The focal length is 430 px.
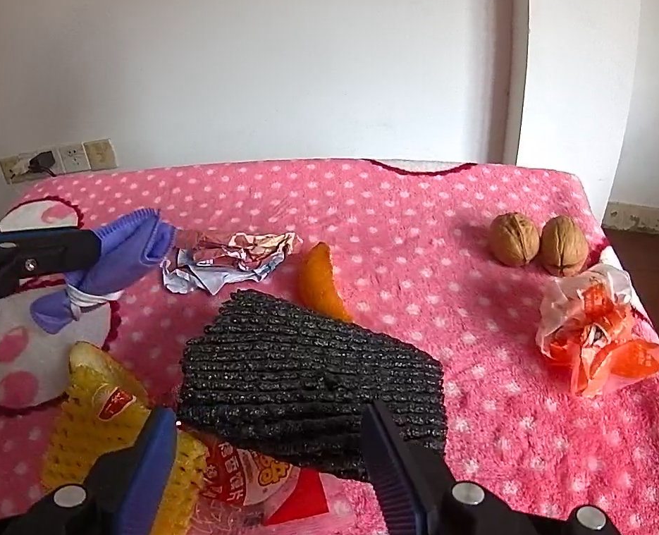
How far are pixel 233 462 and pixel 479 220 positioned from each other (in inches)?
9.20

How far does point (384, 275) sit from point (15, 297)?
0.847 feet

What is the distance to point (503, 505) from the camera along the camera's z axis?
7.1 cm

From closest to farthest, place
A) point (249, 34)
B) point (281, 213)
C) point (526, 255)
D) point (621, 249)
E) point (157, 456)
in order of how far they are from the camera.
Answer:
1. point (157, 456)
2. point (526, 255)
3. point (281, 213)
4. point (249, 34)
5. point (621, 249)

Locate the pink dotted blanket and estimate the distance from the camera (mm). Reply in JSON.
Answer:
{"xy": [521, 460], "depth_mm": 157}

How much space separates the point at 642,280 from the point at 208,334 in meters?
1.233

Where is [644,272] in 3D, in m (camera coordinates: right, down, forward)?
(0.907, -0.009, 1.003)

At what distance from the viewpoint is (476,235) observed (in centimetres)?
28.3

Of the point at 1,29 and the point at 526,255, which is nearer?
the point at 526,255

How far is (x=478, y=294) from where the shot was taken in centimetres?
24.0

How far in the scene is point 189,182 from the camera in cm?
34.6

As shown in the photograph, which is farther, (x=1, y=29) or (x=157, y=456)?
(x=1, y=29)

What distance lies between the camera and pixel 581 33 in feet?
2.205

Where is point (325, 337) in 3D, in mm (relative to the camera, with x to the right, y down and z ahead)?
(-1, 28, 172)

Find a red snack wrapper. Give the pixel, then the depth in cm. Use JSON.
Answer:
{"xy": [254, 481], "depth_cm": 13.3}

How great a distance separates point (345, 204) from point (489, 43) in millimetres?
759

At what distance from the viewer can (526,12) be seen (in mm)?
685

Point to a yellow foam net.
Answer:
(105,418)

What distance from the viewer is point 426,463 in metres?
0.087

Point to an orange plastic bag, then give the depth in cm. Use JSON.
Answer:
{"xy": [591, 332], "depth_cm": 16.5}

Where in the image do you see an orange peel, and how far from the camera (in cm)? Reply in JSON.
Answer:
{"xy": [320, 283], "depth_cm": 22.1}

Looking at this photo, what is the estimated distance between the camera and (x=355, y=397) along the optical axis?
0.470 feet

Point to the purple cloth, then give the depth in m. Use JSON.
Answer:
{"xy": [126, 256], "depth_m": 0.177}
